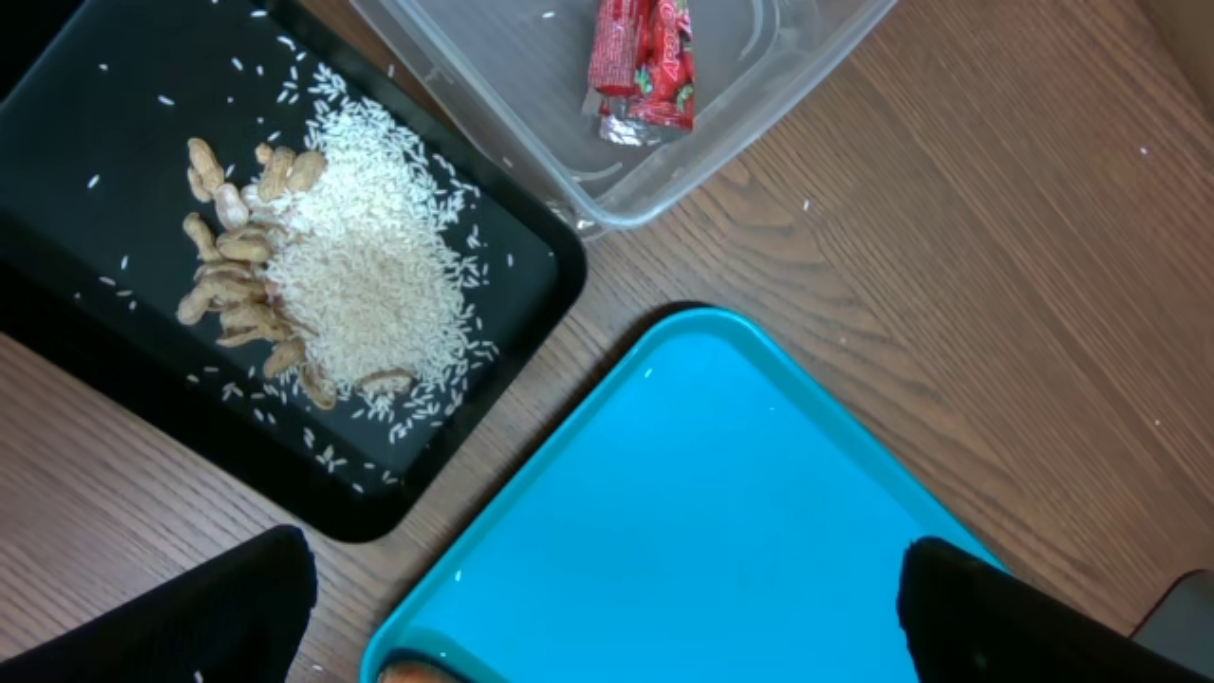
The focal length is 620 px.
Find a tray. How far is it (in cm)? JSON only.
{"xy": [90, 126], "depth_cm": 28.6}
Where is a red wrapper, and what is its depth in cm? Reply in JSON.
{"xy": [642, 63], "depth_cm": 27.3}
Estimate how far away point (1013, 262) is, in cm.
38.2
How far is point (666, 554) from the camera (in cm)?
36.2
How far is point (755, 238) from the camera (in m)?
0.351
